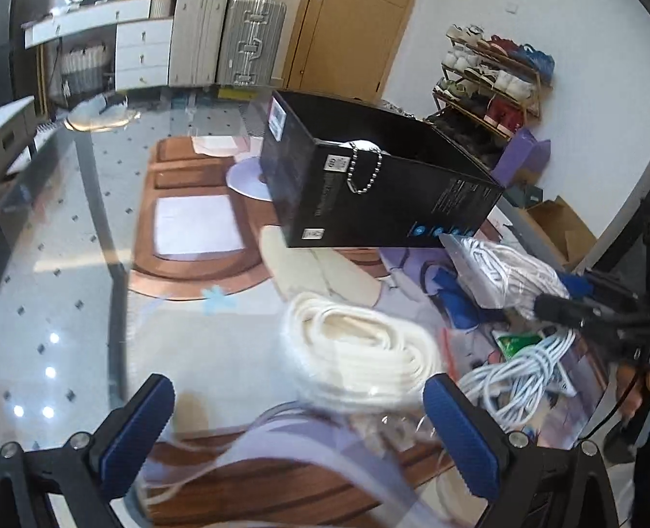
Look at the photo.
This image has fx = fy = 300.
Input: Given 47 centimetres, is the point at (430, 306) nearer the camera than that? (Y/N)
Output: Y
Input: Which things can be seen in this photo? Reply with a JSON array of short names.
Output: ["black open box", "beaded chain", "coiled white cords", "clear plastic bag", "shoe rack with shoes", "silver suitcase", "white drawers", "wooden door", "cardboard box", "gripper jaws with blue pads"]
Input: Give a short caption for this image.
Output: Gripper facing coiled cords and a black box
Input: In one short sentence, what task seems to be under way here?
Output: Bundles of white cord seem to be getting sorted or packed into an open box.
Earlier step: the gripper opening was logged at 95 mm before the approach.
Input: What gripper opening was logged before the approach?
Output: 95 mm
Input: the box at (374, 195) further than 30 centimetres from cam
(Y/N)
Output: N
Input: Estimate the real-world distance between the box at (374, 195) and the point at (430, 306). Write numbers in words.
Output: Eight centimetres
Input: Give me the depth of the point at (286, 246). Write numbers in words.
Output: Twenty centimetres
